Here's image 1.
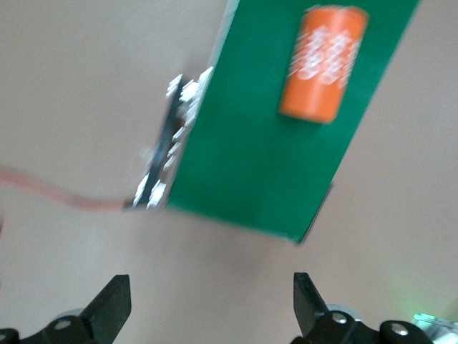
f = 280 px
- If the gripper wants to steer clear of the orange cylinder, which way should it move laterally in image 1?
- Left.
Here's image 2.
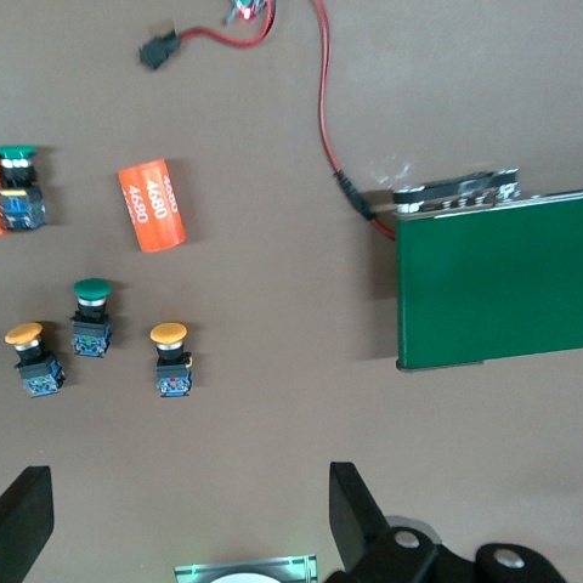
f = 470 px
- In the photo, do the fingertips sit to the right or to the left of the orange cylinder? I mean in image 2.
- Right.
